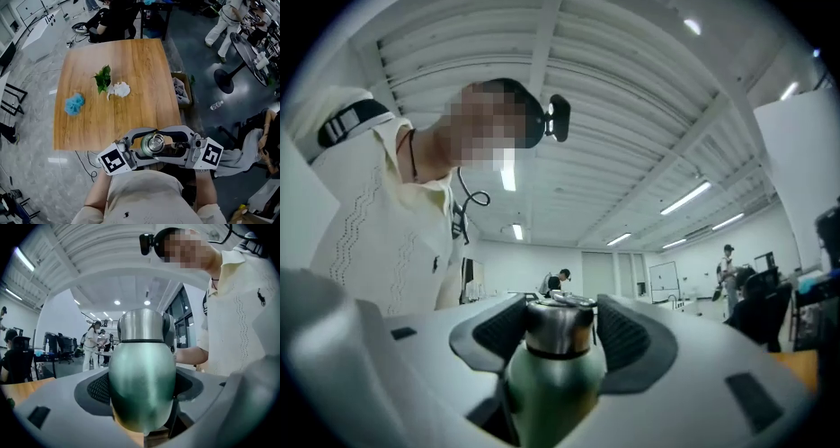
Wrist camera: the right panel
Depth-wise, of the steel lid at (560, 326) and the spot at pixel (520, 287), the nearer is the steel lid at (560, 326).
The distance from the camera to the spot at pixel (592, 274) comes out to 437 cm.
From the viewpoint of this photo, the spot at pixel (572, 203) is 295 cm away.
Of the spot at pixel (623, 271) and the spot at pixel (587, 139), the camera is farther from the spot at pixel (623, 271).
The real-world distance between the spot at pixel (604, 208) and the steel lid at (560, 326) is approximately 319 cm.
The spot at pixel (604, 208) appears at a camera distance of 306 cm.
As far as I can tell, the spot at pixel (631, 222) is 344 cm from the camera.
